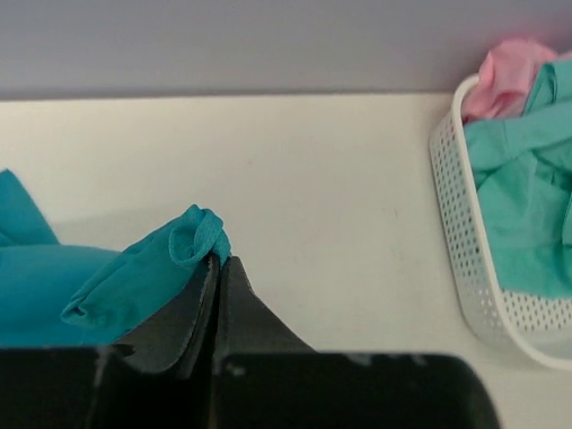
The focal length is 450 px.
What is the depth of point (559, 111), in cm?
52.3
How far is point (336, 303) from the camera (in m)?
0.504
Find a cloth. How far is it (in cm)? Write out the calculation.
Pixel: (537, 163)
Endpoints: (534, 85), (534, 294)
Apparent span = 294 - 85 = 209 px
True span ≈ 26.2 cm
Distance = focal length × true span / apparent span = 450 × 26.2 / 209 = 56.4 cm
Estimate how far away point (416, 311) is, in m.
0.524
